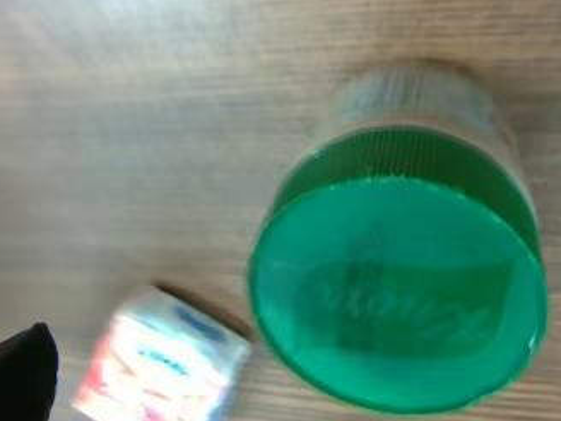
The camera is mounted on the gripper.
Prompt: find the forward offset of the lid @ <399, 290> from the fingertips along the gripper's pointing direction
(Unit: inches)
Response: 0.9 in in the pointing direction.

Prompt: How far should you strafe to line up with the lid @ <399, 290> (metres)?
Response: 0.016 m to the right or so.

